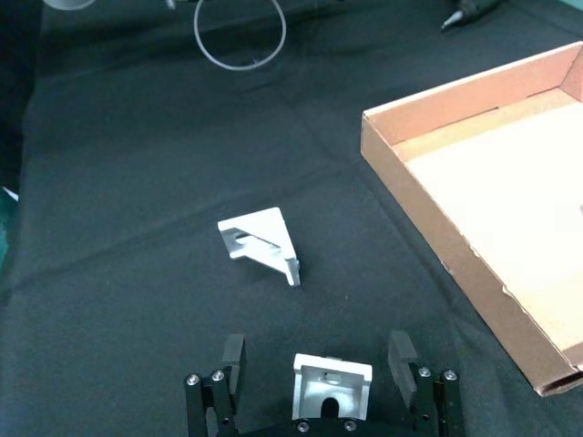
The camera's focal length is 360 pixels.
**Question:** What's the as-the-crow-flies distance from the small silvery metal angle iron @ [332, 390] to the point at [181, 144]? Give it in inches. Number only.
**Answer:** 9.5

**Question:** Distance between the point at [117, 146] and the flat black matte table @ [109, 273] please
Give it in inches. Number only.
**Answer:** 5.3

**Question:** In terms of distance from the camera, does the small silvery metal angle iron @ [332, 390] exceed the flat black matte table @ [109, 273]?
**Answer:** No.

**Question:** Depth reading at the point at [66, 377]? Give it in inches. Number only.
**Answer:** 8.3

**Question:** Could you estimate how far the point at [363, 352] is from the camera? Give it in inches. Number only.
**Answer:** 8.0

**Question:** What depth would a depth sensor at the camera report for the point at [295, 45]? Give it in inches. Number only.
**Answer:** 15.9

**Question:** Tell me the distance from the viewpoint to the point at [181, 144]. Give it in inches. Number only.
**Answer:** 12.7

